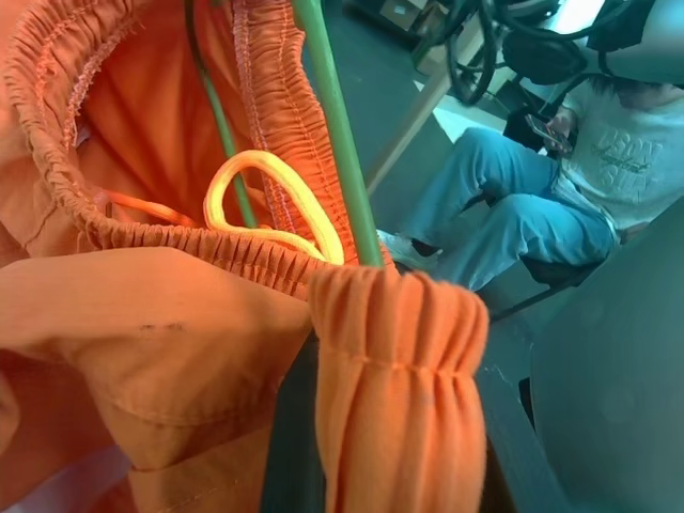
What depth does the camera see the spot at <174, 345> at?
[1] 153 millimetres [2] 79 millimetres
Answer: [2] 79 millimetres
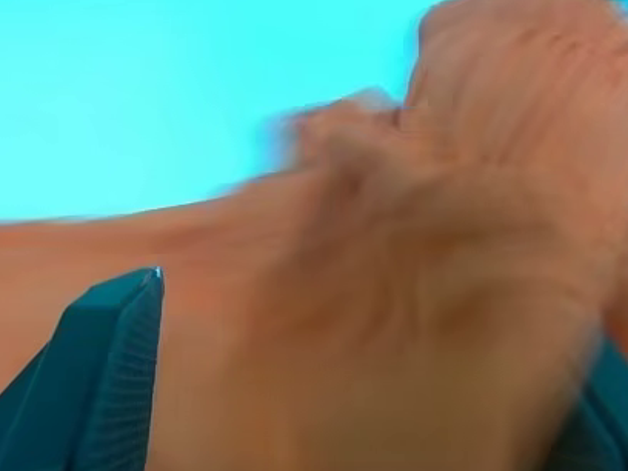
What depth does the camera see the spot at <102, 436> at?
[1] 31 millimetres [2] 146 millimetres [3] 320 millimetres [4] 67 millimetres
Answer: [4] 67 millimetres
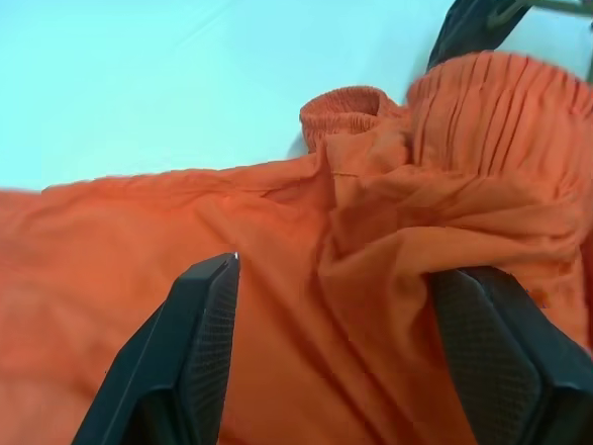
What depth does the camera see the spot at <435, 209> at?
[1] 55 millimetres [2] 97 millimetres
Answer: [2] 97 millimetres
